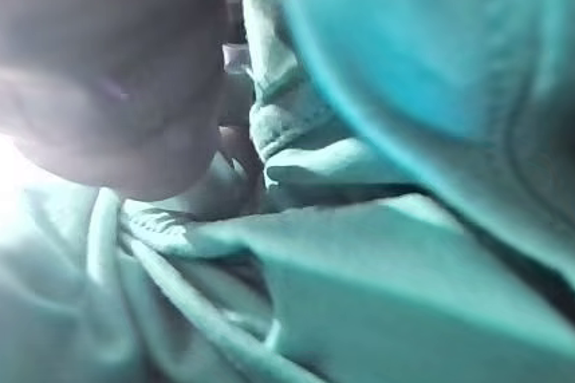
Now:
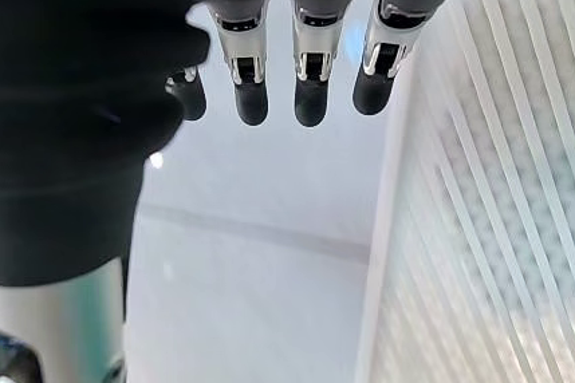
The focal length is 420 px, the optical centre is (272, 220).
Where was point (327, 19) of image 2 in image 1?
moved
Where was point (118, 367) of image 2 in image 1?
moved
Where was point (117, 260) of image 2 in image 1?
on the gripper
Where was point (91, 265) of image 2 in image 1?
on the gripper
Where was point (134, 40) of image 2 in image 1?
on the gripper
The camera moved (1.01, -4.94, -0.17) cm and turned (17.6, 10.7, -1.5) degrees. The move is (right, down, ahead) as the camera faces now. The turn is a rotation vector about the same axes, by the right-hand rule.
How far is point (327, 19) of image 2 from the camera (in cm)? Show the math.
In image 1: it moved, so can't triangulate
Depth: about 12.2 cm
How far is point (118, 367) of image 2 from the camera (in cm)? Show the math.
In image 1: it moved, so can't triangulate
Depth: about 8.2 cm
